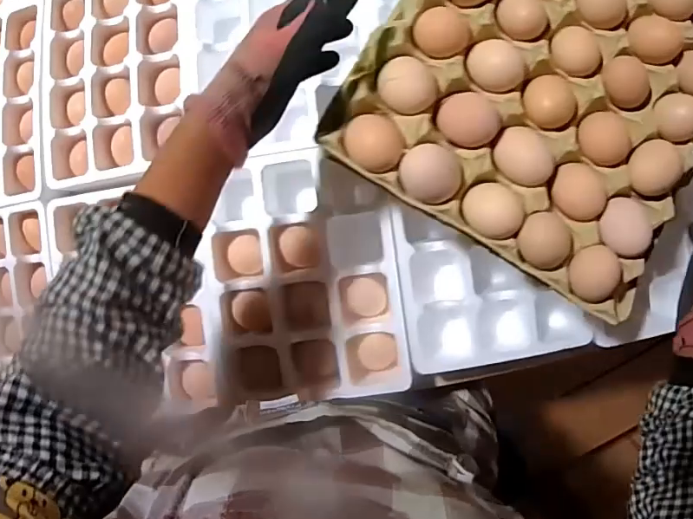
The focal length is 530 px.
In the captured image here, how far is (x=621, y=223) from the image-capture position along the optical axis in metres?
0.354

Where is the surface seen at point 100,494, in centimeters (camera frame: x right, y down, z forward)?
(-14.2, 13.3, 25.7)

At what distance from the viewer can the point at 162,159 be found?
1.075 ft

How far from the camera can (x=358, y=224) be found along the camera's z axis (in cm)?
49.3

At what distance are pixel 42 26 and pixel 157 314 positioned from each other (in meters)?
0.406

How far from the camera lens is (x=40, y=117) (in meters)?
0.498

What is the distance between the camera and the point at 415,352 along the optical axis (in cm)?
50.8

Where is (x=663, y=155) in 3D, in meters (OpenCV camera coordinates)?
(0.238, -0.077, 0.345)

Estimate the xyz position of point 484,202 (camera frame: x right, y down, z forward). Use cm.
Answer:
(9.8, -4.1, 37.0)

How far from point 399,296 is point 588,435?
758 mm

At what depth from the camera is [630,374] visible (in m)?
0.977

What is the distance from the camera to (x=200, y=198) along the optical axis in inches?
13.14

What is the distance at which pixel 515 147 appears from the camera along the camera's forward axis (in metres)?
0.362

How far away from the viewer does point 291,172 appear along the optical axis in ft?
1.793
